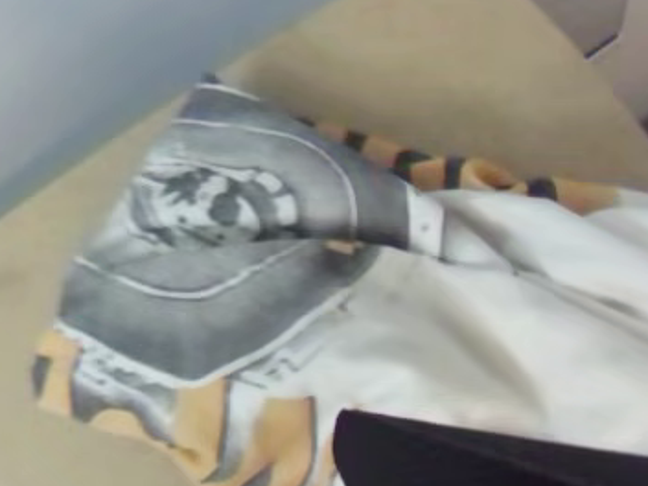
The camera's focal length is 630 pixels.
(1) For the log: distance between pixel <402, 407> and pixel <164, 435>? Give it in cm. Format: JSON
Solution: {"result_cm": 7.8}
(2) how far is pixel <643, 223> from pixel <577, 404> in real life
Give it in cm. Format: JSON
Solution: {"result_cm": 5.9}
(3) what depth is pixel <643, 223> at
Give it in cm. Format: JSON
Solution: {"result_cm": 18.4}
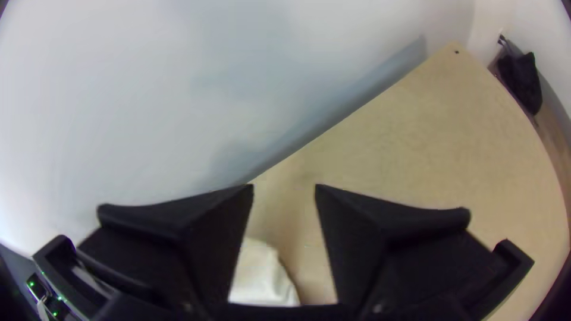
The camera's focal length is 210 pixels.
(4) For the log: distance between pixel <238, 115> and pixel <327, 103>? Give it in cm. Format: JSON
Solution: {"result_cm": 13.4}
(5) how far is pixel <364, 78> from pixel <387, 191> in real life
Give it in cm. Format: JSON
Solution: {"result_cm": 17.7}
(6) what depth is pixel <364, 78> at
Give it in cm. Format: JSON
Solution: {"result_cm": 29.3}
